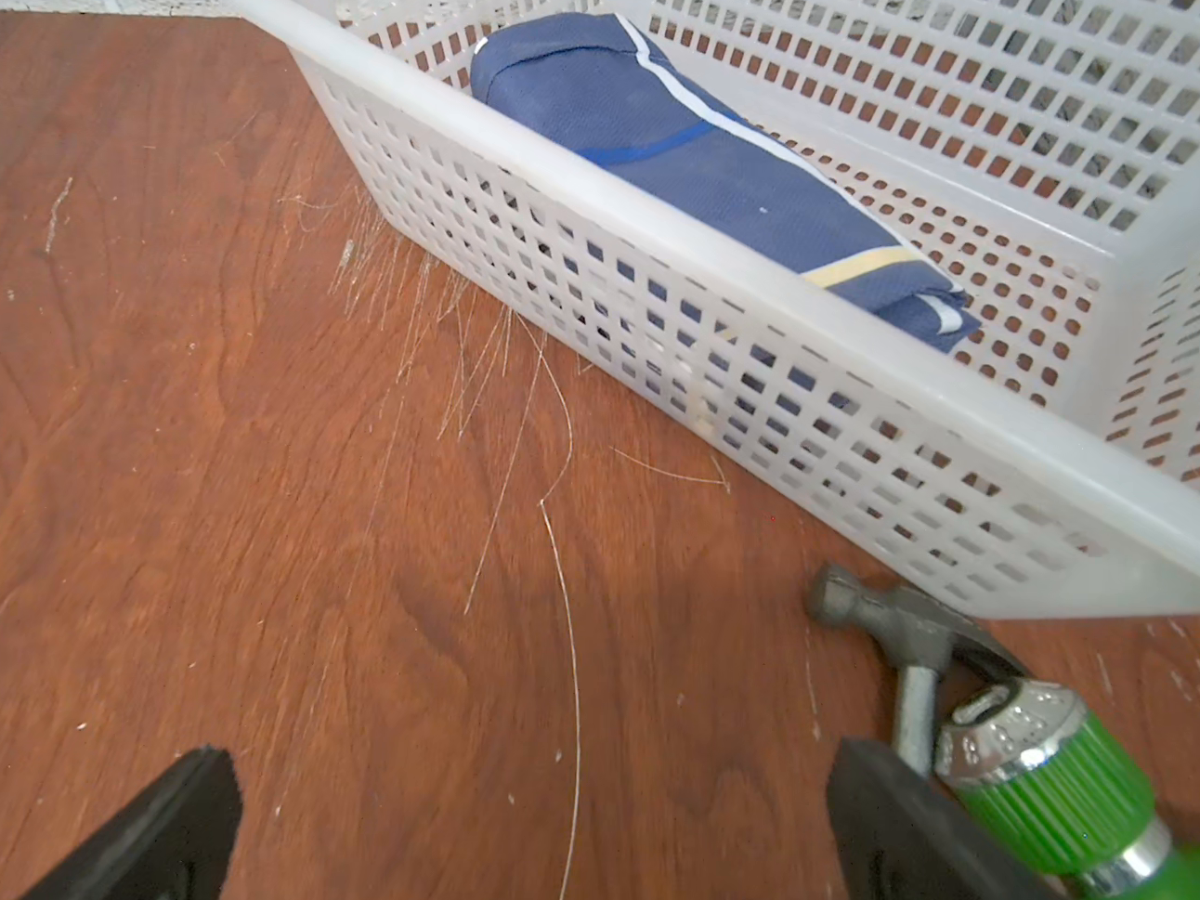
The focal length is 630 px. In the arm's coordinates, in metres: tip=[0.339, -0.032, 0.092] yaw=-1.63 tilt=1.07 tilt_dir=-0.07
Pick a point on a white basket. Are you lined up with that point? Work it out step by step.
White basket: pixel (1140, 102)
Going straight down, the gripper lands at: (545, 834)
Error right in the image ≈ 0.229 m
Error up in the image ≈ 0.225 m
Image right, in the arm's axes = (cos(yaw), sin(yaw)) = (cos(-1.63), sin(-1.63)) = (-0.059, -0.998)
Image up, in the arm's axes = (-sin(yaw), cos(yaw)) = (0.998, -0.059)
Move = error right × image right + error up × image up = 0.229 × (-0.059, -0.998) + 0.225 × (0.998, -0.059) = (0.211, -0.242) m
Goal = tip + move = (0.339, -0.032) + (0.211, -0.242) = (0.550, -0.274) m
Distance to move = √(0.211² + (-0.242)²) = 0.321 m
Lined up (within 0.02 m)? 0.321 ≥ 0.02, so no
